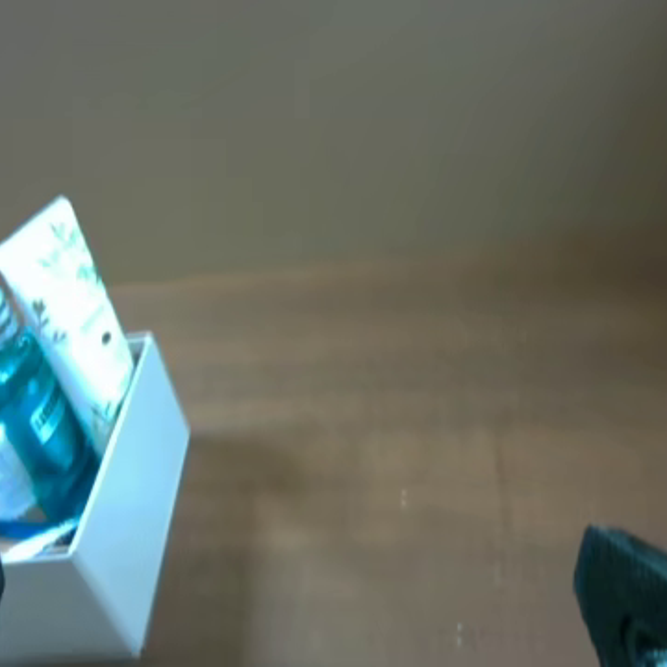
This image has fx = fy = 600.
Query: How far do the fingertips need to slide left or right to match up with the white tube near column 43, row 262, in cm? Digits only. Use signs: + is right.
Result: -15.4
Query: Tool tip moves 10 cm along its heading. Still short of the white tube afterwards?
Result: Yes.
